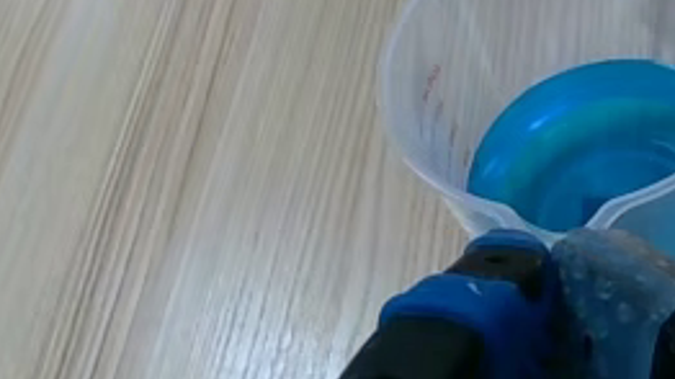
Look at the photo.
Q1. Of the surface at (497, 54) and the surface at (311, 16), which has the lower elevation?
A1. surface at (311, 16)

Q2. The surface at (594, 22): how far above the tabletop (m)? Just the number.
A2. 0.056

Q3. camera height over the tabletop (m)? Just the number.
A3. 0.261

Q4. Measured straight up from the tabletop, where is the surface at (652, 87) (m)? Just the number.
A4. 0.042

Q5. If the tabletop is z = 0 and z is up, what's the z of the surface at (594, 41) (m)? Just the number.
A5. 0.050

